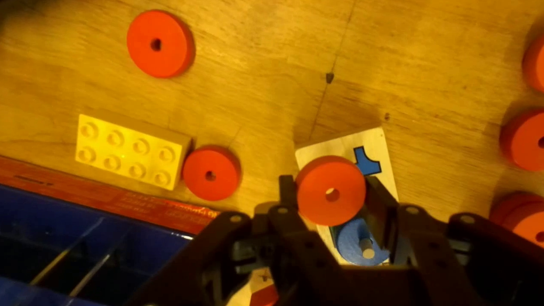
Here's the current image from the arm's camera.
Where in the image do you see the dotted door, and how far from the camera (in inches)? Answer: The camera can't see the dotted door from here.
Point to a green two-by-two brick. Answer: I can't tell, because I don't see any green two-by-two brick.
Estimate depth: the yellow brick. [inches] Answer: It's 7.5 inches away.
